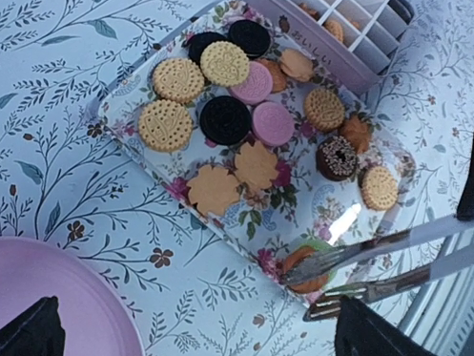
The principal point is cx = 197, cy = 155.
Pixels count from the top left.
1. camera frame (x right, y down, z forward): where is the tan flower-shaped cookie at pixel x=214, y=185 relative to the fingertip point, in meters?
(0.013, -0.027, 0.176)
